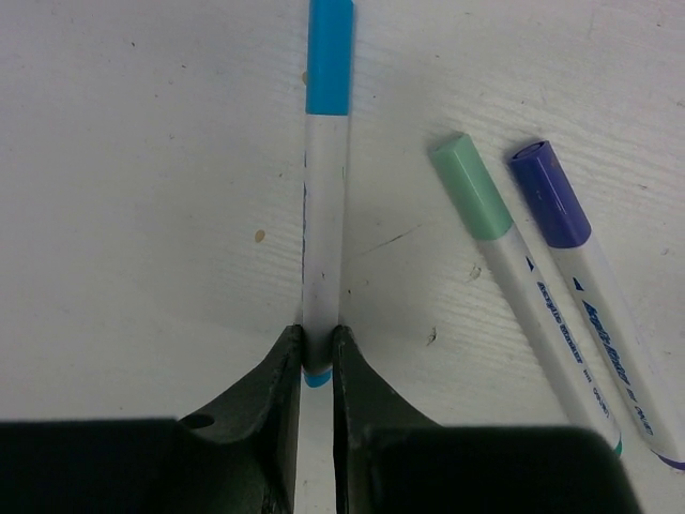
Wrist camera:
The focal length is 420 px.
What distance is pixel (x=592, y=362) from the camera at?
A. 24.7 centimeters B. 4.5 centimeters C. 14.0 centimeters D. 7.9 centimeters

C

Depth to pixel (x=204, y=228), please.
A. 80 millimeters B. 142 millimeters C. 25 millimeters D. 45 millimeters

B

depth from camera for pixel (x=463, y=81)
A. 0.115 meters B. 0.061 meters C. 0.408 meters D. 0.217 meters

A

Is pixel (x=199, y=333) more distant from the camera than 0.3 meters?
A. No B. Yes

A

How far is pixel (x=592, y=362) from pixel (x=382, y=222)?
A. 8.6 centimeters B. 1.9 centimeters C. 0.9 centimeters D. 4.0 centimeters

A

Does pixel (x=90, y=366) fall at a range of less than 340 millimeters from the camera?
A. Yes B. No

A

